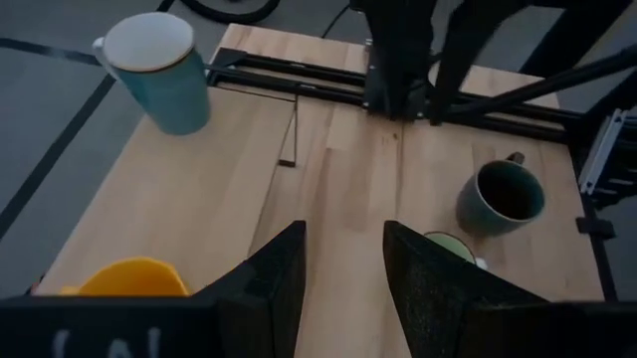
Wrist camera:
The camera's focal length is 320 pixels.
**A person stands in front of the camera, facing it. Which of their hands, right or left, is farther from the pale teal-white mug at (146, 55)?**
left

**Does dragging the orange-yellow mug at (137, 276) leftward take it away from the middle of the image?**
yes

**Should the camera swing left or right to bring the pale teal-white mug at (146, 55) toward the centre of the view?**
left

